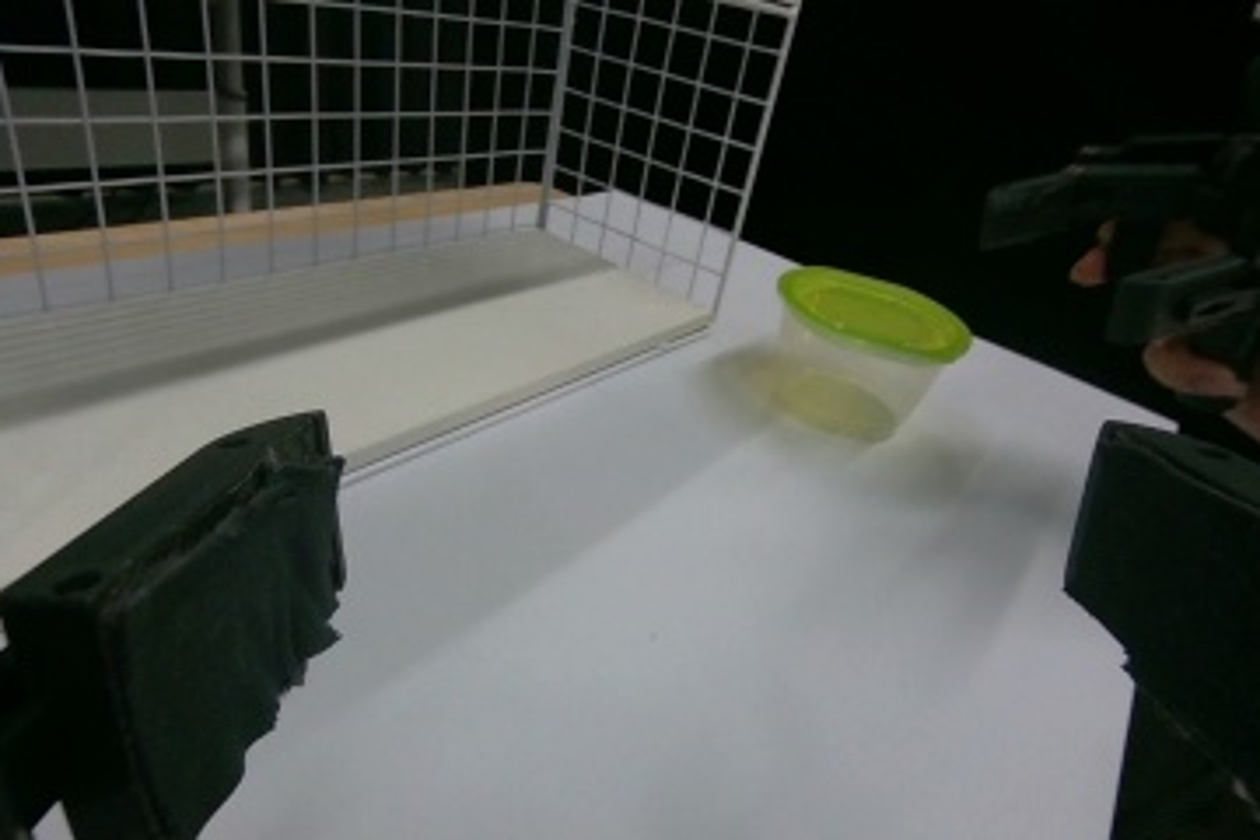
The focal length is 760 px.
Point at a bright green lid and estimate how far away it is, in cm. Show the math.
Pixel: (862, 309)
Endpoints: (783, 287), (967, 342)
Size in pixels = sqrt((967 - 783)^2 + (342 - 287)^2) = 192 px
True size ≈ 9.9 cm
Depth = focal length * true size / size in pixels = 760 * 9.9 / 192 = 39.2 cm
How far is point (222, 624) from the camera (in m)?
0.07
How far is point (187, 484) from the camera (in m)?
0.07
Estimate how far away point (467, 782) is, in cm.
19.8
